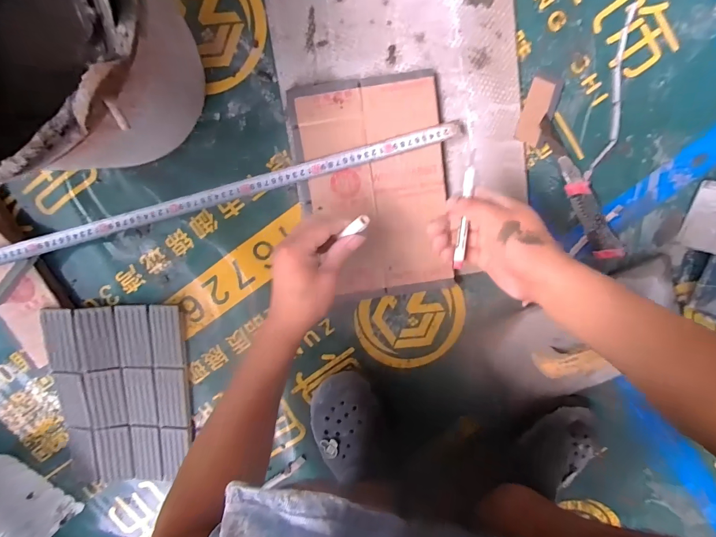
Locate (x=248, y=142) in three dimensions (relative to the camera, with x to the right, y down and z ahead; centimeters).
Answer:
(-15.5, -17.8, 51.0)

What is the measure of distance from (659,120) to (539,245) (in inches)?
14.49

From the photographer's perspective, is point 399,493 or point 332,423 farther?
point 399,493

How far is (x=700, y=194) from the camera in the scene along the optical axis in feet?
1.700

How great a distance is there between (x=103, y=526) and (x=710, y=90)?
1152 millimetres

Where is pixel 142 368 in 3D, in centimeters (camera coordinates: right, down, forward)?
(-33.0, 15.3, 55.3)

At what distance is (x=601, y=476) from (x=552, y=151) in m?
0.559

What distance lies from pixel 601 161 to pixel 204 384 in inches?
26.64

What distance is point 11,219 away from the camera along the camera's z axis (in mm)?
511

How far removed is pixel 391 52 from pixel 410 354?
43.2 centimetres

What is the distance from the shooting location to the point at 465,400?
607 millimetres

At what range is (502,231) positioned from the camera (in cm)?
33.0

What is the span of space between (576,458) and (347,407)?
35.1 cm

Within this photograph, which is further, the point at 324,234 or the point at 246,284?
the point at 246,284

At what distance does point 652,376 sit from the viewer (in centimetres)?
30.4

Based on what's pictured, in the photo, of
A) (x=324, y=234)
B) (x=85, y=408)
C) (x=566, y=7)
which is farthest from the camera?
(x=85, y=408)

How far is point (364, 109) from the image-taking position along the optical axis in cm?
47.5

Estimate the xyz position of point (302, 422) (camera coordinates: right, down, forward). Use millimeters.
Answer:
(-88, 244, 572)

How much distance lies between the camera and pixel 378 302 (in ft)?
1.798

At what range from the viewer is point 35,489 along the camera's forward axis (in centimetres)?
53.9

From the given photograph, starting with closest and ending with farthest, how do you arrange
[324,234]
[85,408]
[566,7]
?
[324,234], [566,7], [85,408]

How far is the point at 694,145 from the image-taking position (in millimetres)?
513

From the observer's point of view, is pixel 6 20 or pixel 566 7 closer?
pixel 6 20
